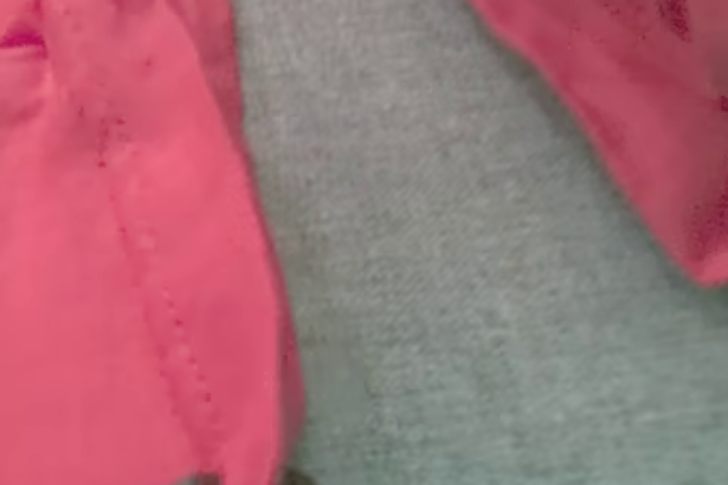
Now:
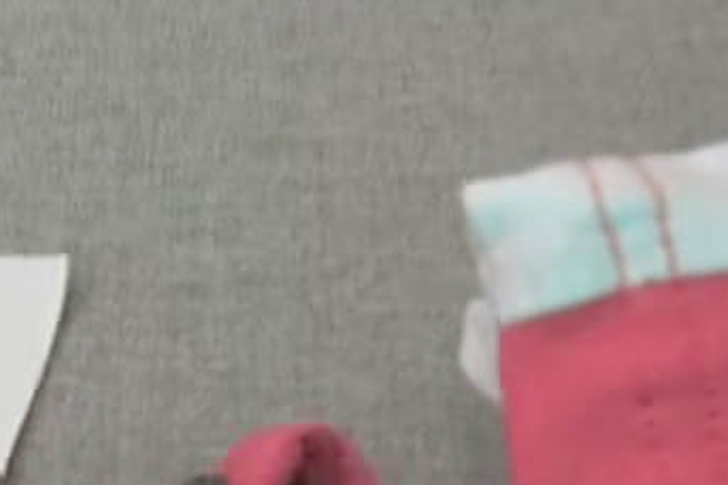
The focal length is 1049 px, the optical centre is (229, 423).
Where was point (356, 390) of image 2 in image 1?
out of view
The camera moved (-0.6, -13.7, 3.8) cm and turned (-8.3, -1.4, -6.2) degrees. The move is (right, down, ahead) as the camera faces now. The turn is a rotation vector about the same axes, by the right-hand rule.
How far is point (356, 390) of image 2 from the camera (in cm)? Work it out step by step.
Same point in image 1: out of view, so can't triangulate
Depth by eye ≈ 13.1 cm
